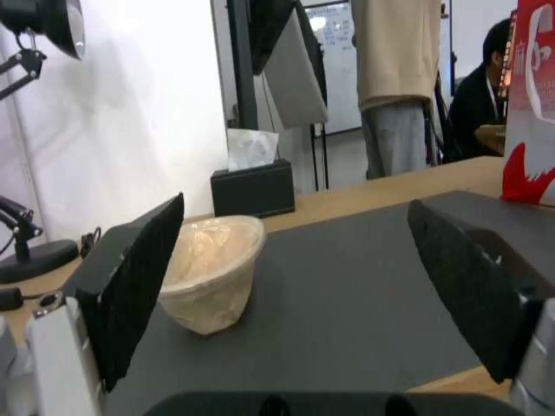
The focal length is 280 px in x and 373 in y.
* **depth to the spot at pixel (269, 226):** 63.2 cm
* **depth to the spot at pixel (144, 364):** 30.2 cm
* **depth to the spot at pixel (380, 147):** 134.5 cm
